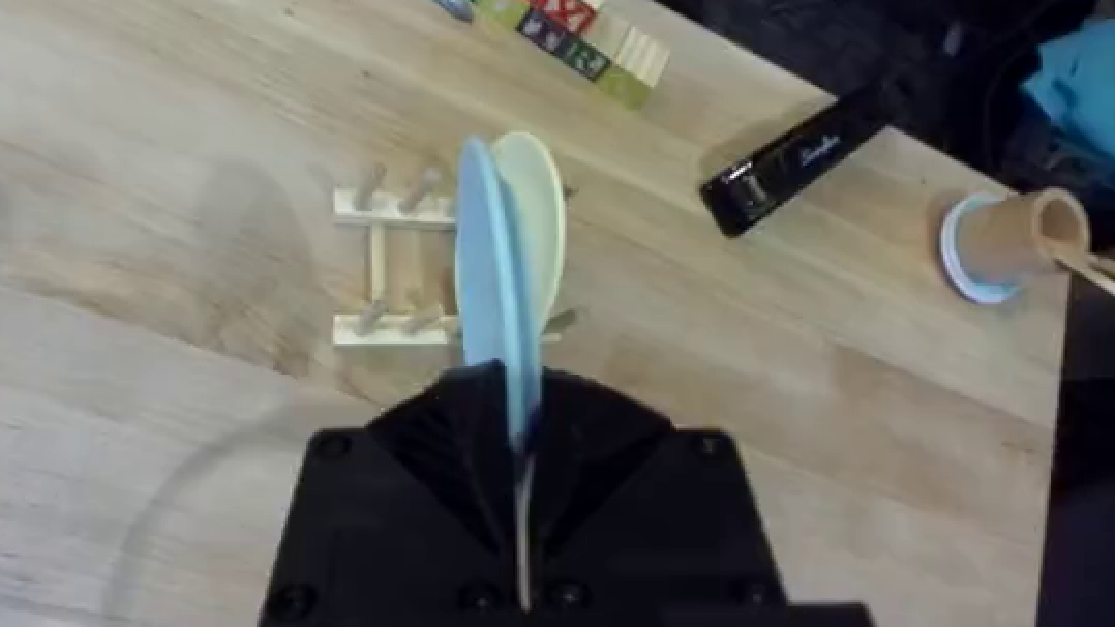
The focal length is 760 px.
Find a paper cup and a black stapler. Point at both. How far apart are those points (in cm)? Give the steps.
Paper cup: at (1014, 239), depth: about 51.1 cm
Black stapler: at (799, 154), depth: about 45.0 cm
Gap in the image plane: about 17.4 cm
Depth gap = 51.1 - 45.0 = 6.1 cm
Total distance = sqrt(gap in the image plane^2 + depth gap^2) = sqrt(17.4^2 + 6.1^2) = 18.4 cm
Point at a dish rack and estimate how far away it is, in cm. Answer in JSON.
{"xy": [377, 263], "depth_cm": 40.9}
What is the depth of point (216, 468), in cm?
37.3
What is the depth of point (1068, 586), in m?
0.99
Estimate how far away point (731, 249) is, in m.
0.50
